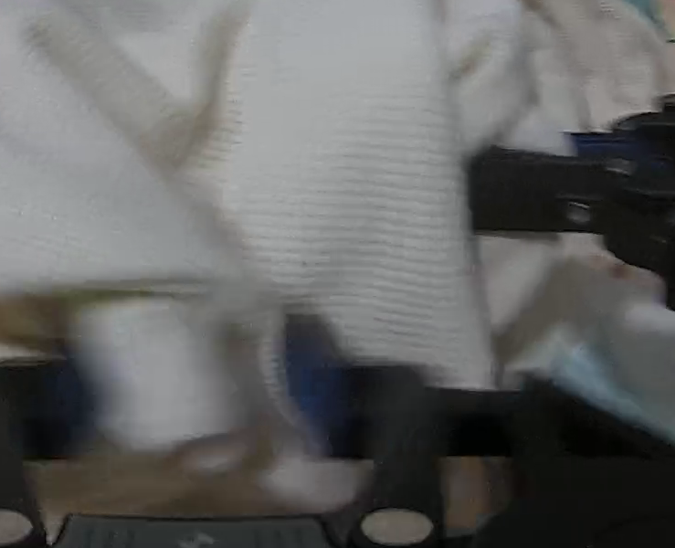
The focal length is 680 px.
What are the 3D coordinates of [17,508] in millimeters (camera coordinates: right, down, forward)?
(-31, 25, 60)

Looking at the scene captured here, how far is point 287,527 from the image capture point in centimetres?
6.5

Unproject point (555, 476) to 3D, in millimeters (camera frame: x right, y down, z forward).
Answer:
(27, 24, 76)

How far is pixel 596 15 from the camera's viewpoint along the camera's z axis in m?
0.296

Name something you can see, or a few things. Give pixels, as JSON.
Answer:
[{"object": "cream knitted sweater", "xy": [147, 156]}]

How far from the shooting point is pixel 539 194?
0.157 m

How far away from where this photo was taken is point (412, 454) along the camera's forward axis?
81 millimetres

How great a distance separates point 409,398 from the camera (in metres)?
0.103

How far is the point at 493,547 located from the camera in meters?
0.064

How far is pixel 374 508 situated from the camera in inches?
2.69

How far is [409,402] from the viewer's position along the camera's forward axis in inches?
3.98

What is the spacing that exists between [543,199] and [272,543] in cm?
11.7

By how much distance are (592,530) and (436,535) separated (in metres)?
0.018
